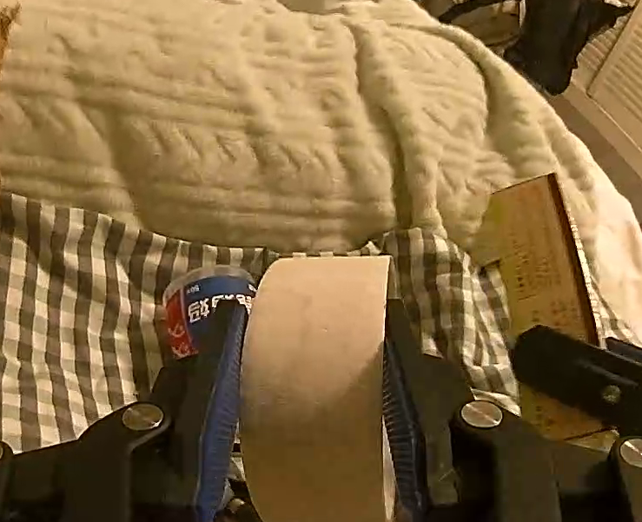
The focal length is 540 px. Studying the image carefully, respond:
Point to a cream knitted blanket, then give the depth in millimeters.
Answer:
(240, 89), 335 millimeters

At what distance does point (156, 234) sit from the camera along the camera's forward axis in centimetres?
33.3

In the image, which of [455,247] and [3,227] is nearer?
[3,227]

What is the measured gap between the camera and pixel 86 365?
11.44 inches

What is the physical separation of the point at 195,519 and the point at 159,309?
280 millimetres

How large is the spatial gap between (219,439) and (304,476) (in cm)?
3.8

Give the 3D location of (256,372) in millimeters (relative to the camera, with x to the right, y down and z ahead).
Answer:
(-13, 24, 111)

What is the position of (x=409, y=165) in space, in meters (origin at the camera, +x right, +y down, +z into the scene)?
(0.063, -0.066, 0.370)

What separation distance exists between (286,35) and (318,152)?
10.0cm

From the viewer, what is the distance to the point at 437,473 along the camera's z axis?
0.074 m

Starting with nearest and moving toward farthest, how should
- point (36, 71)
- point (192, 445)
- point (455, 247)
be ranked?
point (192, 445), point (36, 71), point (455, 247)

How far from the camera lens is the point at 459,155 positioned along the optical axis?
1.291 ft

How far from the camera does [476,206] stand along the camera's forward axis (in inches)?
15.58

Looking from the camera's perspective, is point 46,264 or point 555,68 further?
point 555,68

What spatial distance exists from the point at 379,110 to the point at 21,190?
0.252m

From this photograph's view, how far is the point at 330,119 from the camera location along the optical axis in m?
0.362

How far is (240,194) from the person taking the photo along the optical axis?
33.9 cm

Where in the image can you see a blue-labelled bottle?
[207,314]

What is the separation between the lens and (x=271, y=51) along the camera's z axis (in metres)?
0.359
